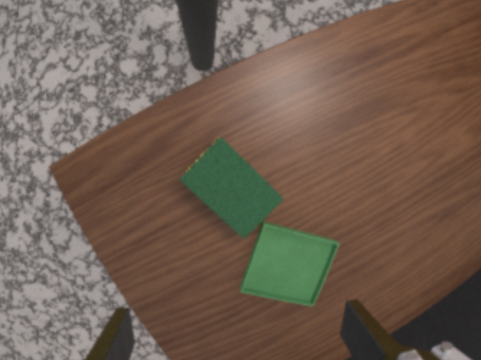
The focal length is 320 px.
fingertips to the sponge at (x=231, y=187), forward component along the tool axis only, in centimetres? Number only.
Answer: 26.8
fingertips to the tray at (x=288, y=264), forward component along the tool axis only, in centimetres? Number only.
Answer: 30.1
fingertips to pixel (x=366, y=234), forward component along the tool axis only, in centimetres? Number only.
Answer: 30.7
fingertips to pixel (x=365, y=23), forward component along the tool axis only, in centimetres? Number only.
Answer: 31.3
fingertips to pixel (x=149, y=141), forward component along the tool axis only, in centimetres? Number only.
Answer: 30.4
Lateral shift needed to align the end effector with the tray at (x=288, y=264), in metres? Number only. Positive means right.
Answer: 0.095
